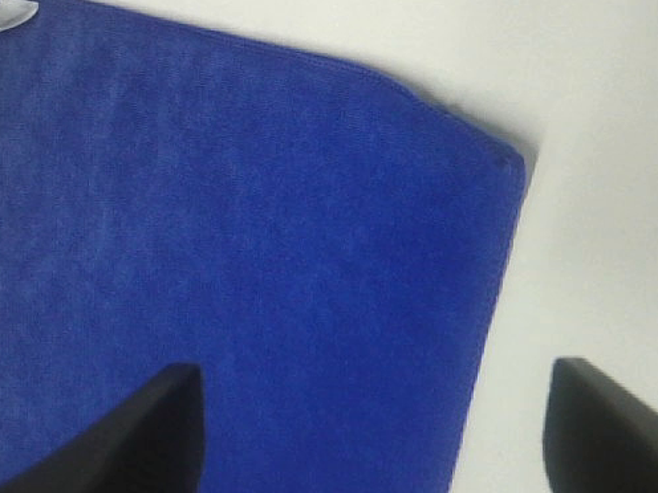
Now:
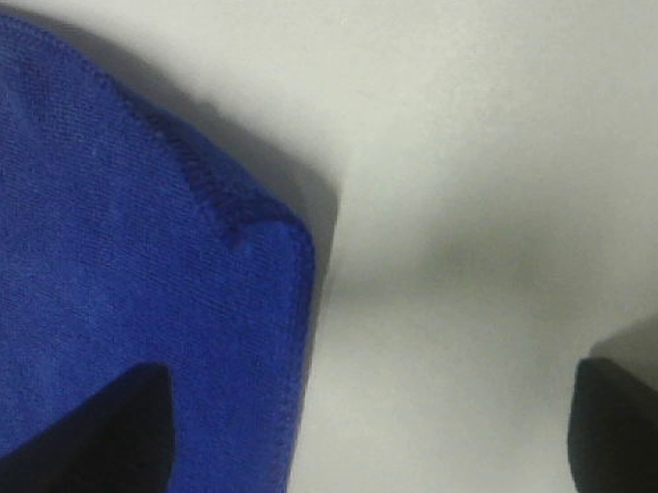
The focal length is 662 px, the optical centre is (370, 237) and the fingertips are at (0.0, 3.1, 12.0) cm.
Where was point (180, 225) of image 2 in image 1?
[429, 176]
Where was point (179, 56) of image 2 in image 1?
[440, 78]
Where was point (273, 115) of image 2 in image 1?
[501, 107]
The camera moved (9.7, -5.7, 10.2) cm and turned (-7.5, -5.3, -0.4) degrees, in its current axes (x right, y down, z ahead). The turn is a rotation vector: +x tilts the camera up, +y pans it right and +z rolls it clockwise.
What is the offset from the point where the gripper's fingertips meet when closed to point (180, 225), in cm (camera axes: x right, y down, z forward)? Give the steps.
In image 1: (429, 176)
Lens distortion: small
Corrected for the turn = (429, 176) rotated by (7.5, 5.3, 0.4) degrees = (494, 86)
Shift in x = 494 - 180 = 314 px
Pixels from centre = 494 - 370 = 124 px
Depth = (focal length * move right - pixels from centre * move ahead) / shift = (662 * 9.7 - 124 * 10.2) / 314 = (6421.4 - 1264.8) / 314 = 5156.6 / 314 = 16.4 cm
Right of the camera = (x - centre x) * depth / focal length = (180 - 370) * 16.4 / 662 = -4.7 cm
Down from the camera = (y - centre y) * depth / focal length = (225 - 237) * 16.4 / 662 = -0.3 cm
From the fingertips = (right, down, depth) - fingertips = (-4.7, -0.3, 16.4) - (0.0, 3.1, 12.0) = (-4.7, -3.4, 4.4) cm
Would closing now pinch that exact spot? no
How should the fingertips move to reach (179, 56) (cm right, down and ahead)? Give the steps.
In image 1: (440, 78)
Lens distortion: small
Corrected for the turn = (440, 78) rotated by (7.5, 5.3, 0.4) degrees = (509, -20)
Shift in x = 509 - 179 = 330 px
Pixels from centre = 509 - 370 = 139 px
Depth = (focal length * move right - pixels from centre * move ahead) / shift = (662 * 9.7 - 139 * 10.2) / 330 = (6421.4 - 1417.8) / 330 = 5003.6 / 330 = 15.2 cm
Right of the camera = (x - centre x) * depth / focal length = (179 - 370) * 15.2 / 662 = -4.4 cm
Down from the camera = (y - centre y) * depth / focal length = (56 - 237) * 15.2 / 662 = -4.2 cm
From the fingertips = (right, down, depth) - fingertips = (-4.4, -4.2, 15.2) - (0.0, 3.1, 12.0) = (-4.4, -7.3, 3.2) cm
Would closing now pinch that exact spot? no
